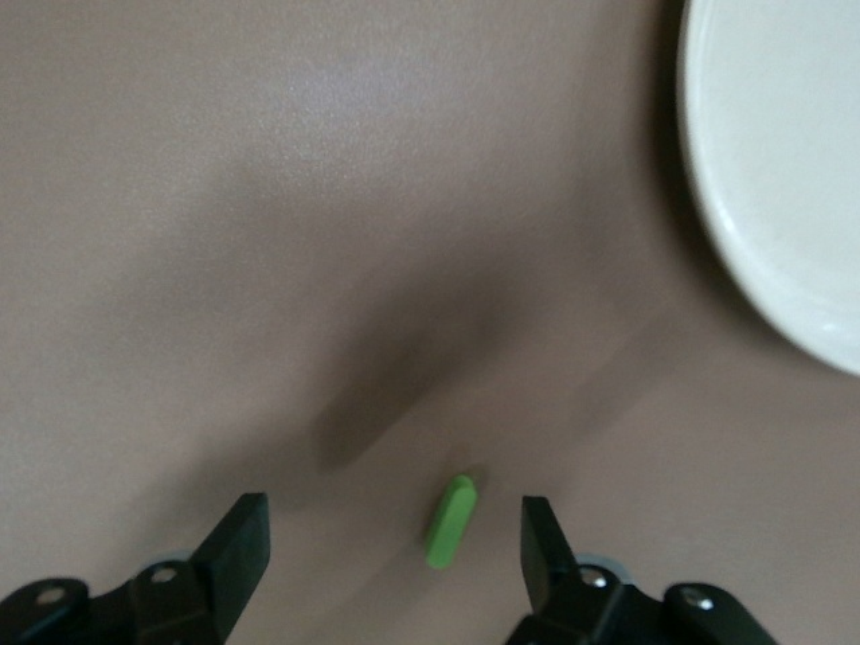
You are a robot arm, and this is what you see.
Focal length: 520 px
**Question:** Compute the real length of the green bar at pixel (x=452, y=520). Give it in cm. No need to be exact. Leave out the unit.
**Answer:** 3

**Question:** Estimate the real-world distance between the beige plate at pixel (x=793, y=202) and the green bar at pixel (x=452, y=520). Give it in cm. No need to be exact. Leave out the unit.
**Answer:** 15

